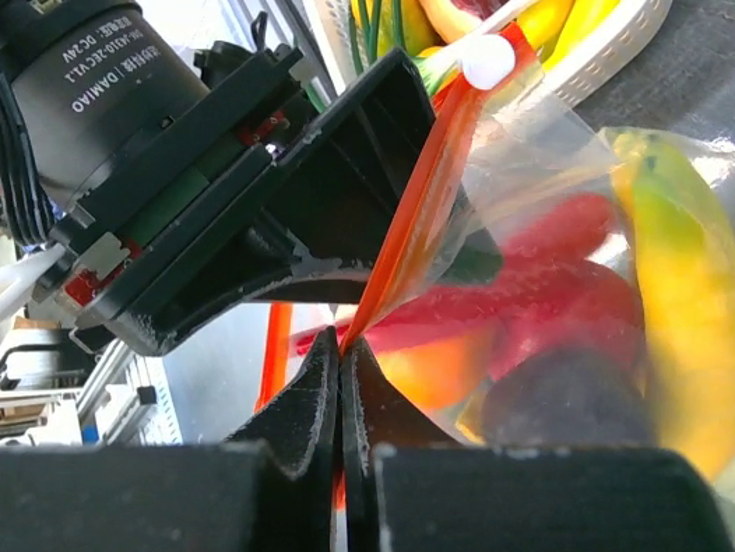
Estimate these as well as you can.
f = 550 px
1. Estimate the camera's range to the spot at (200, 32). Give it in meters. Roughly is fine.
0.77 meters
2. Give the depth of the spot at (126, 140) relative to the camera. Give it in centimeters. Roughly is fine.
13 centimeters
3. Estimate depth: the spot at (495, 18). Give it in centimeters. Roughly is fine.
34 centimeters
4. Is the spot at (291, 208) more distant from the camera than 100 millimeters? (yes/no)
yes
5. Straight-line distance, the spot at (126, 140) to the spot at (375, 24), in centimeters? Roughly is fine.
33 centimeters
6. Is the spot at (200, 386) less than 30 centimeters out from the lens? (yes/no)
no
